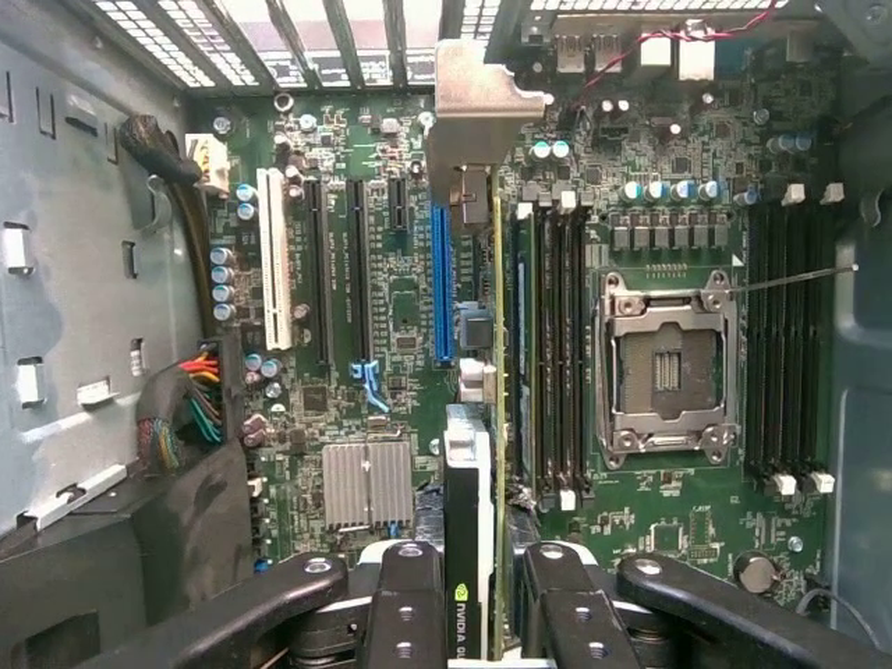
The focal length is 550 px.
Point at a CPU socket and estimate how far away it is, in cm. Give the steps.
Pixel: (664, 342)
Opposite edges: (665, 291), (668, 451)
Apparent span = √((668 − 665)² + (451 − 291)²) = 160 px
Physical span ≈ 8.3 cm
Depth = focal length × physical span / apparent span = 550 × 8.3 / 160 = 28.5 cm
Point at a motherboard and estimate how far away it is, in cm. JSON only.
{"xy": [666, 397], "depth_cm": 28.5}
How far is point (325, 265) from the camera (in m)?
0.272
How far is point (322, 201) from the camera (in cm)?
26.5
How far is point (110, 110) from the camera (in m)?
0.202
